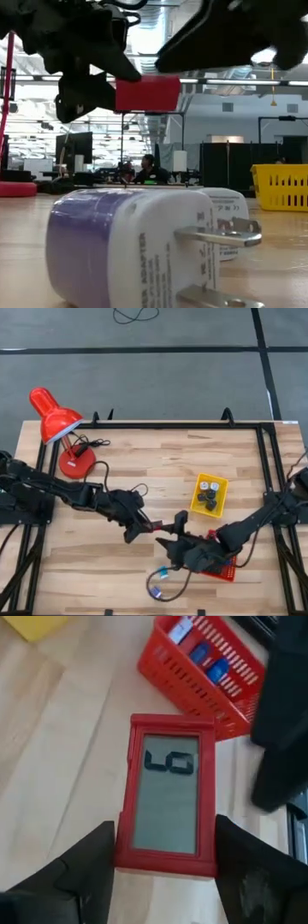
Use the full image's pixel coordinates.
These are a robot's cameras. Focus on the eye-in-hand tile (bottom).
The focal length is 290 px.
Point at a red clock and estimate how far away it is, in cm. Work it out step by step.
Position in the image: (164, 794)
Edges: (165, 873), (177, 715)
Apparent span = sqrt((177 - 165)**2 + (873 - 715)**2) = 158 px
Actual span ~ 6.2 cm
Depth = focal length * actual span / apparent span = 290 * 6.2 / 158 = 11.4 cm
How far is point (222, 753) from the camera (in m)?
0.343
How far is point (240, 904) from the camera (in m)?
0.080
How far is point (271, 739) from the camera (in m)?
0.094
